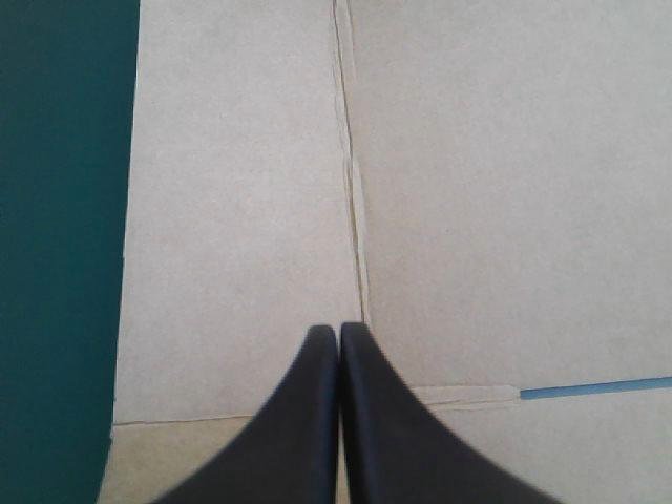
**Question:** Is the board @ 242,211 less than 7.7 centimeters from where the fingers end?
**Answer:** no

